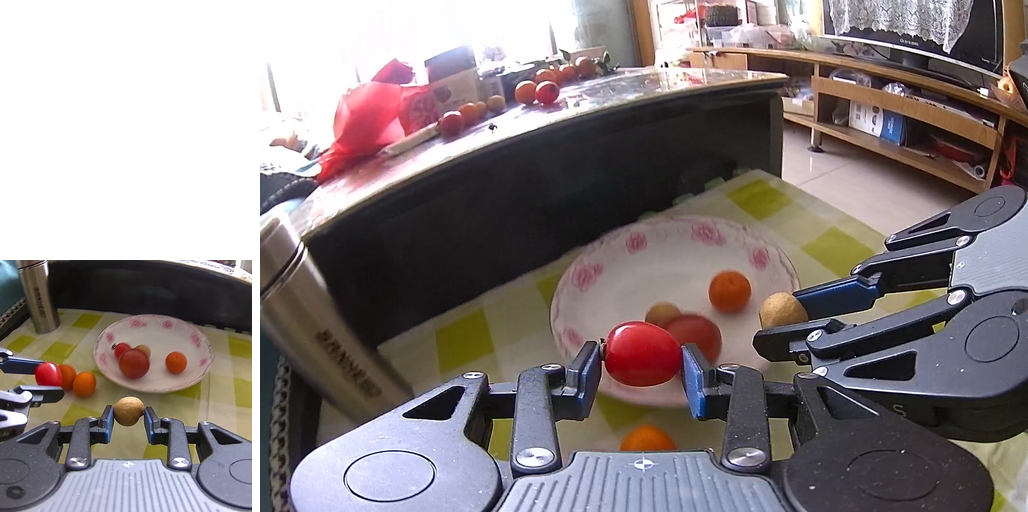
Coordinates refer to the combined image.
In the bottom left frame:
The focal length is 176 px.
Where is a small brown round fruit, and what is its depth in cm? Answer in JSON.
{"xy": [128, 411], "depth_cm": 13.2}
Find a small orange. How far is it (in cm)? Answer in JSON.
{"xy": [176, 362], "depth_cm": 23.9}
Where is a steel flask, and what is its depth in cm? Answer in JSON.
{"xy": [38, 291], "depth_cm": 28.5}
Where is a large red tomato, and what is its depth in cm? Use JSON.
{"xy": [134, 363], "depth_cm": 22.4}
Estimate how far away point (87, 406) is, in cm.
22.4
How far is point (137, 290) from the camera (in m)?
0.340
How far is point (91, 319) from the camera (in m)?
0.380
